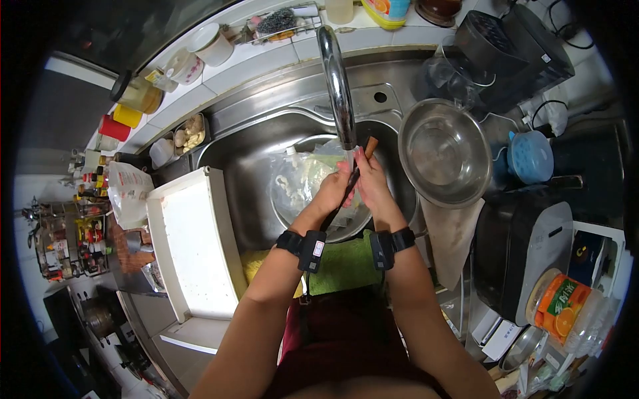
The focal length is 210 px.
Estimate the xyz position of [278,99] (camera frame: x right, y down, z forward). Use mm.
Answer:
(-138, -299, 517)

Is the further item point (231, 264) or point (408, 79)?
point (408, 79)

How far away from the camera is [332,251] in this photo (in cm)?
48.8

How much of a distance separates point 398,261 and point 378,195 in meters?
0.128

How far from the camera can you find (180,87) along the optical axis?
1.288 feet

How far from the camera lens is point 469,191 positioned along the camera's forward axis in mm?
392

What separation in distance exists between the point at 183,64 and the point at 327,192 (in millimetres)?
472

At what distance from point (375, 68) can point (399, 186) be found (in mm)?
404

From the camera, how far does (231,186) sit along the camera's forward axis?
689 mm

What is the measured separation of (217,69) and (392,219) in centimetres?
53.9

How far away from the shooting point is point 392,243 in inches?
13.85

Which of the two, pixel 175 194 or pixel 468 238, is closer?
pixel 468 238

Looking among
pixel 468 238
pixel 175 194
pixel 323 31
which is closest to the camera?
pixel 323 31

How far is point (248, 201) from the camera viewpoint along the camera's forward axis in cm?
72.7

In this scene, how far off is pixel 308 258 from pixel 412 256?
18.5 centimetres

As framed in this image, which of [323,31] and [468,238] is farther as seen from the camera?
[468,238]

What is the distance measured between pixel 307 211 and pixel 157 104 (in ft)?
1.840

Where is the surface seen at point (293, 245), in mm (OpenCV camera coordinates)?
(-58, 70, 347)

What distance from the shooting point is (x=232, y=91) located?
0.458m

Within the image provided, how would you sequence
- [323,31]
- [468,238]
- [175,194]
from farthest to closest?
[175,194] > [468,238] > [323,31]

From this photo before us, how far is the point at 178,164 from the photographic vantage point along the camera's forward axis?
1.779 feet

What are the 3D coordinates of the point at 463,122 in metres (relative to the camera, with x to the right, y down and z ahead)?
(0.339, -0.205, 0.398)

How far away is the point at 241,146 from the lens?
2.154ft
